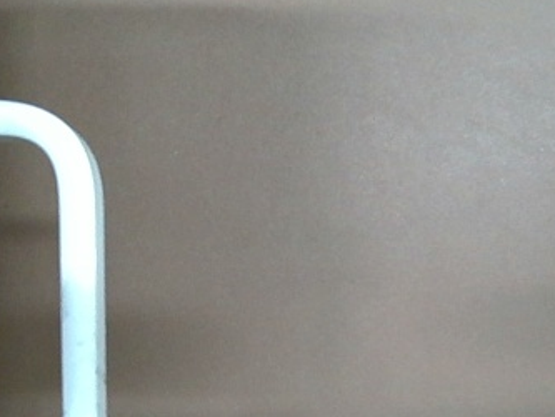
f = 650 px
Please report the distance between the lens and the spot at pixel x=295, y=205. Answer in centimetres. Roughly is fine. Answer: 29cm, roughly.
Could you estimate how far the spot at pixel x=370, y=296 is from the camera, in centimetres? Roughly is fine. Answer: Its depth is about 29cm.
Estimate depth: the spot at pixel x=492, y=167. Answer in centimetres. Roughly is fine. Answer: The spot at pixel x=492, y=167 sits about 29cm away.
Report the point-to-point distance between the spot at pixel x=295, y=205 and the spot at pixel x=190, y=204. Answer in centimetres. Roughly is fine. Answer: They're about 5cm apart.
